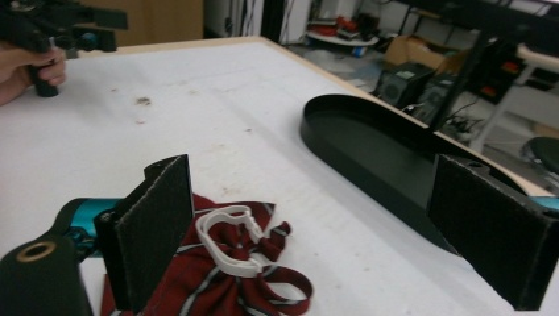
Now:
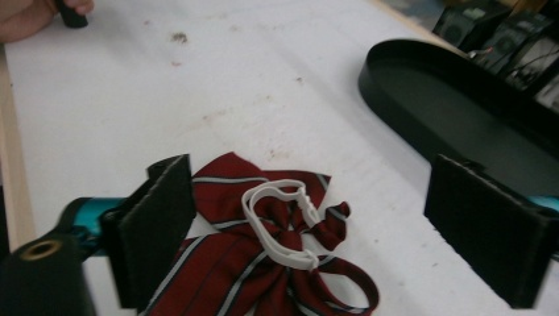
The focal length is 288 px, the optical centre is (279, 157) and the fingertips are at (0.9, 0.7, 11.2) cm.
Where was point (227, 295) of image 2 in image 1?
[182, 308]
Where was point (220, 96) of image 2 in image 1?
[180, 147]
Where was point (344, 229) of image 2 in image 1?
[284, 241]
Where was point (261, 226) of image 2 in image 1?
[213, 244]
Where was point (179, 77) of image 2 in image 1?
[143, 132]
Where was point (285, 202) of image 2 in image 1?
[235, 225]
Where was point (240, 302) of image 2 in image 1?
[195, 313]
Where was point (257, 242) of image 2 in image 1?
[211, 260]
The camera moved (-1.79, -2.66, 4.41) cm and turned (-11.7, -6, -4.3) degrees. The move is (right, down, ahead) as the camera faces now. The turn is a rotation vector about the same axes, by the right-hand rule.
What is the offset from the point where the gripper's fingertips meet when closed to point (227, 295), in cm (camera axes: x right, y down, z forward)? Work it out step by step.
Same point in image 1: (182, 308)
Lens distortion: small
Without the rotation = (182, 308) rotated by (11.7, 6, 4.3) degrees = (213, 231)
Disparity in y = 231 - 295 = -64 px
Pixels from centre = 231 - 157 = 74 px
Depth = (focal length * move down - pixels from centre * move ahead) / disparity = (288 * (-2.66) - 74 * 4.41) / (-64) = (-766.08 - 326.34) / (-64) = -1092.42 / (-64) = 17.1 cm
Right of the camera = (x - centre x) * depth / focal length = (227 - 279) * 17.1 / 288 = -3.1 cm
Down from the camera = (y - centre y) * depth / focal length = (295 - 157) * 17.1 / 288 = 8.2 cm
Offset = (right, down, depth) - fingertips = (-3.1, 8.2, 17.1) - (0.9, 0.7, 11.2) = (-4.0, 7.5, 5.9) cm
Between the fingers? no
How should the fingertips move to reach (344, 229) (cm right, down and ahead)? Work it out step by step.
Same point in image 1: (284, 241)
Lens distortion: small
Without the rotation = (284, 241) rotated by (11.7, 6, 4.3) degrees = (310, 182)
Disparity in y = 182 - 229 = -47 px
Pixels from centre = 182 - 157 = 25 px
Depth = (focal length * move down - pixels from centre * move ahead) / disparity = (288 * (-2.66) - 25 * 4.41) / (-47) = (-766.08 - 110.25) / (-47) = -876.33 / (-47) = 18.6 cm
Right of the camera = (x - centre x) * depth / focal length = (344 - 279) * 18.6 / 288 = 4.2 cm
Down from the camera = (y - centre y) * depth / focal length = (229 - 157) * 18.6 / 288 = 4.7 cm
Offset = (right, down, depth) - fingertips = (4.2, 4.7, 18.6) - (0.9, 0.7, 11.2) = (3.3, 4.0, 7.4) cm
Between the fingers? no
